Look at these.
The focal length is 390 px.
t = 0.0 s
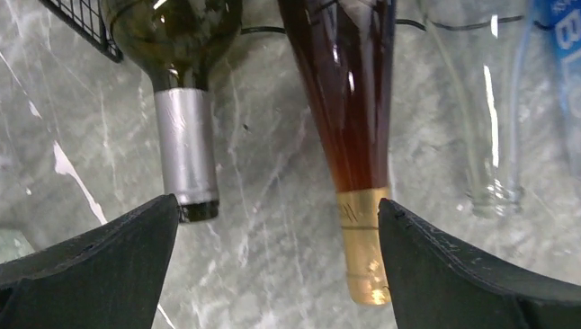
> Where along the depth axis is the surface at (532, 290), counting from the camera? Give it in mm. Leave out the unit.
66
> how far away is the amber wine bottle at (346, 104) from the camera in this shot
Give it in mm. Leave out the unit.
205
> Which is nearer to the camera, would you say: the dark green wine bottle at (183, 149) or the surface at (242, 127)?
dark green wine bottle at (183, 149)
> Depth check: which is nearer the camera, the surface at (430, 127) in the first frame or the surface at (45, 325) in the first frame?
surface at (45, 325) in the first frame
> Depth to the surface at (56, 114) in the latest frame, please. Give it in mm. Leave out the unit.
244
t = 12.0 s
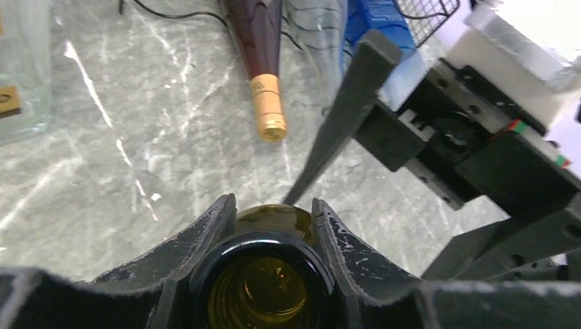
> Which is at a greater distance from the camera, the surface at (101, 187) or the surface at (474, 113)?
surface at (101, 187)
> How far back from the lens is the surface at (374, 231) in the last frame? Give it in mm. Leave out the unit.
440
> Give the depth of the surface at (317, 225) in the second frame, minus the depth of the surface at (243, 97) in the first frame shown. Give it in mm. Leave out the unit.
-148
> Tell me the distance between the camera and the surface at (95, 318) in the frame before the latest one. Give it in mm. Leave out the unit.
89
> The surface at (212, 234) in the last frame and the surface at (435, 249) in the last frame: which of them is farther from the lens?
surface at (435, 249) in the last frame
